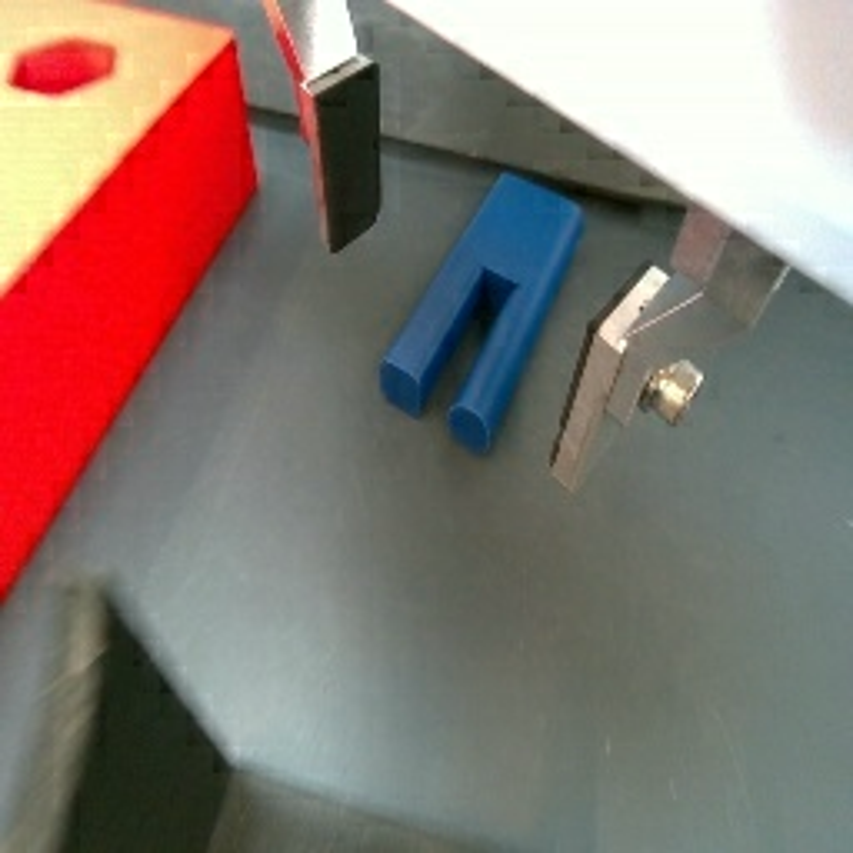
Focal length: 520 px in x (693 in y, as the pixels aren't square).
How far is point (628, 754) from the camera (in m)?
0.128
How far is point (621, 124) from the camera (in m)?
0.073
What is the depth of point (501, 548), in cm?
15.4
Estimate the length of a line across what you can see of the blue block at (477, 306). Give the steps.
Physical span: about 3.9 cm
Edge pixels: (430, 286), (537, 332)
Span in pixels = sqrt((537 - 430)^2 + (332 - 286)^2) = 116 px
